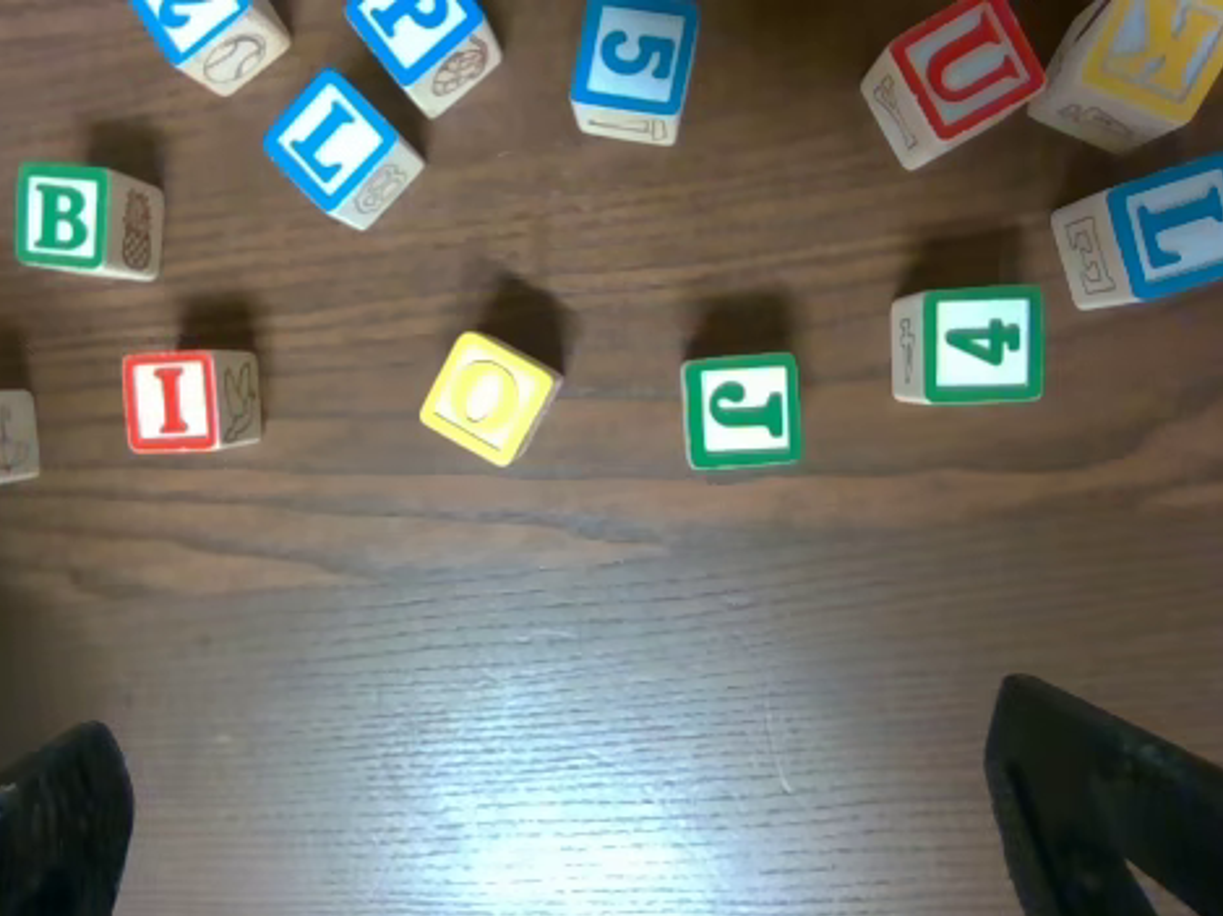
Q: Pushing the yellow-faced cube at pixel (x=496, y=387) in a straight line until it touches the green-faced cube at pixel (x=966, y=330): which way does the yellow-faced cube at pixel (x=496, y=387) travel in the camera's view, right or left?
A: Right.
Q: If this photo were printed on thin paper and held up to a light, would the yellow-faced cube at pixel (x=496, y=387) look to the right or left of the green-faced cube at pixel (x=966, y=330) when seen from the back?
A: Right.
